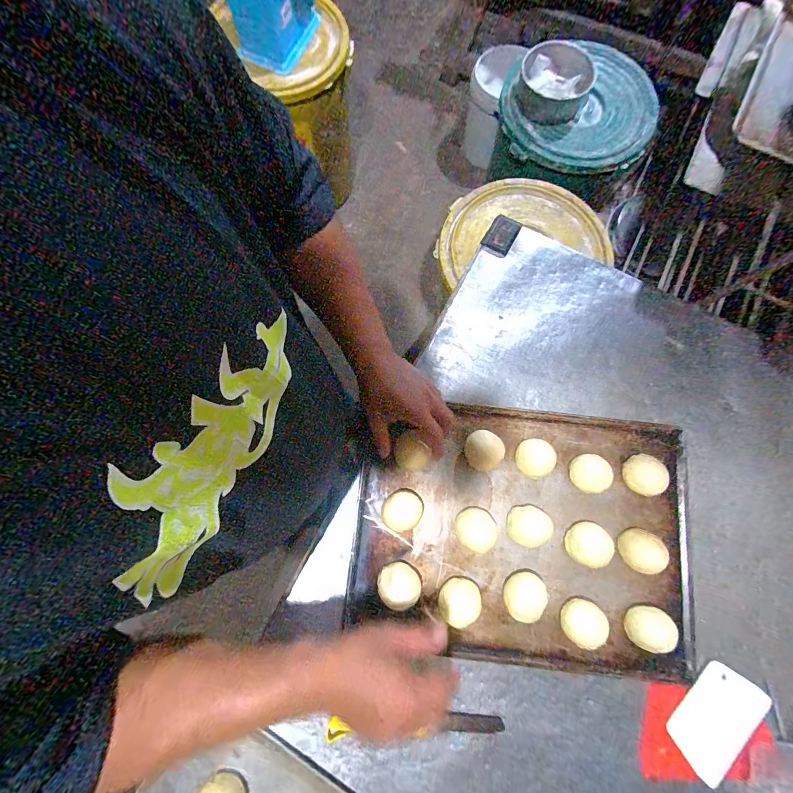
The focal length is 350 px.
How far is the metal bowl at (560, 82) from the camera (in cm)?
103.2
